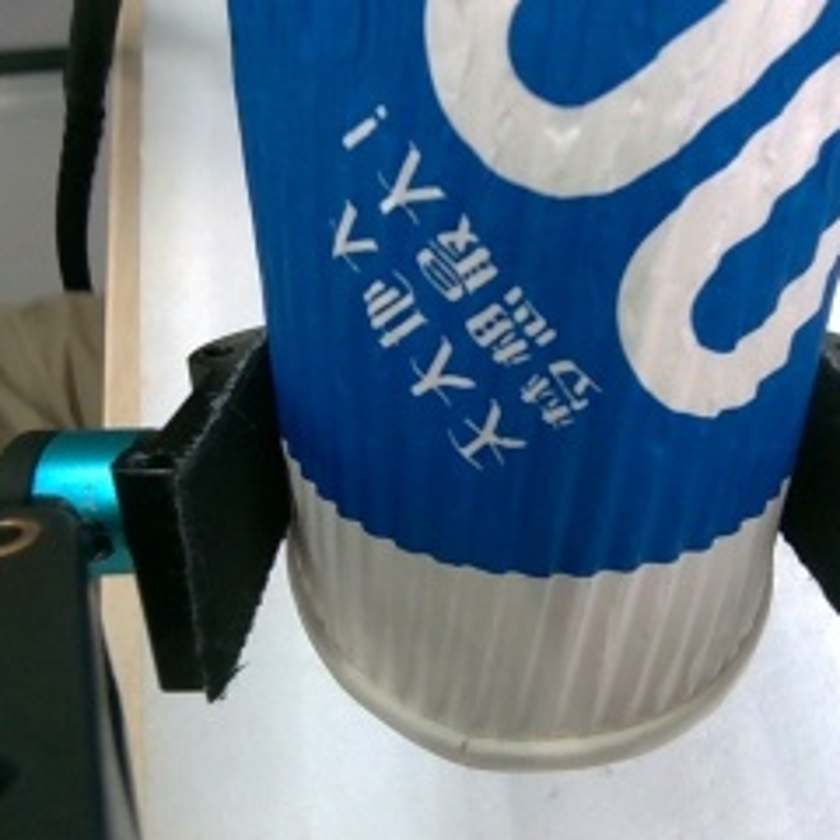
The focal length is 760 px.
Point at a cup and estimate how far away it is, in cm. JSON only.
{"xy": [547, 313], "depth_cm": 6.6}
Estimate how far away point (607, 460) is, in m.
0.07
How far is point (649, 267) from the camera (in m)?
0.06
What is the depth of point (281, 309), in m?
0.08
